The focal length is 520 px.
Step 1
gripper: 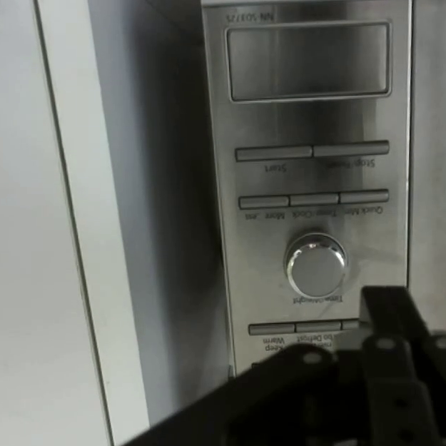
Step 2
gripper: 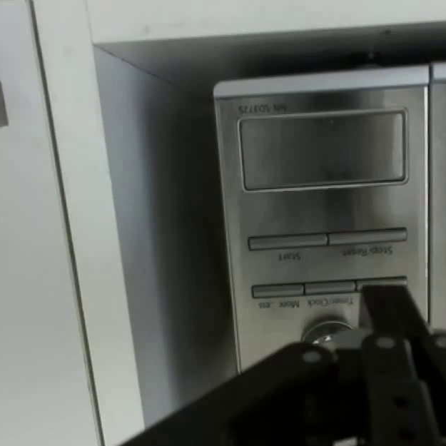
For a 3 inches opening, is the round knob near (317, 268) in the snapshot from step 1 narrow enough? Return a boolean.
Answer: True
